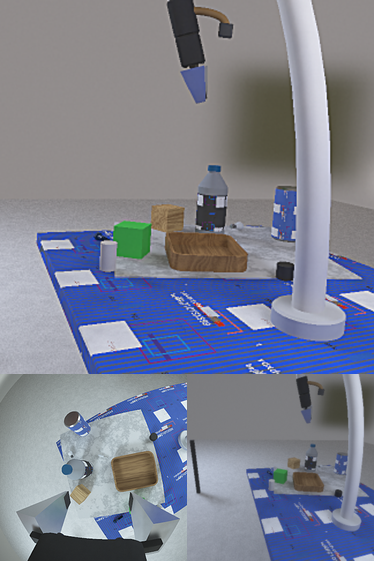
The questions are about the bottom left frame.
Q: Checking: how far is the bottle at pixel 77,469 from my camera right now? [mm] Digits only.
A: 304
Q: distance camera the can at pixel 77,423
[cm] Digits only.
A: 32.1
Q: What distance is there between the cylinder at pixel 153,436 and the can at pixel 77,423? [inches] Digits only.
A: 11.2
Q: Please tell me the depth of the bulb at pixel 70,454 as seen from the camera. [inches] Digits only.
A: 17.2
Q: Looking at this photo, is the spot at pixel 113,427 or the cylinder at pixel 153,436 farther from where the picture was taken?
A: spot at pixel 113,427
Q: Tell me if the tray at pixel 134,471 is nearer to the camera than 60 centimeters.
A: Yes.
